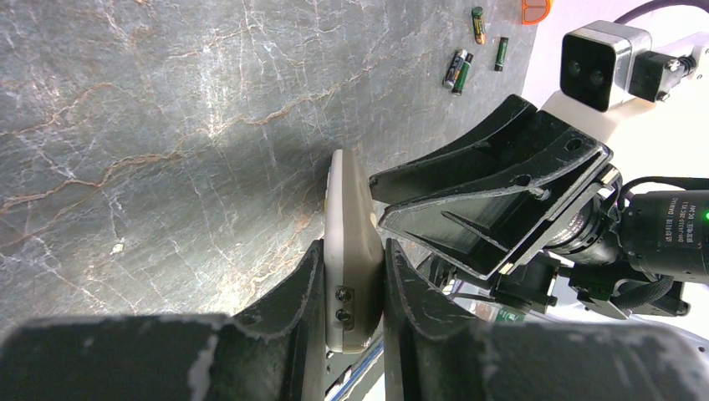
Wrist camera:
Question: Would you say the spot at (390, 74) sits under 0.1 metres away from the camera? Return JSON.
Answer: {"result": false}

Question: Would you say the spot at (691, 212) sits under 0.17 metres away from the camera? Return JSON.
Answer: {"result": false}

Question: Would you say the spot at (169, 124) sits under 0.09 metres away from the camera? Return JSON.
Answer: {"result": false}

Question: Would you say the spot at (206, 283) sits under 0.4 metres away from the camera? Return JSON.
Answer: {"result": true}

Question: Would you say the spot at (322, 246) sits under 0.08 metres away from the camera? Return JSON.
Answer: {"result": false}

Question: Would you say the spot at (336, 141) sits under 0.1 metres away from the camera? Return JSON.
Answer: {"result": false}

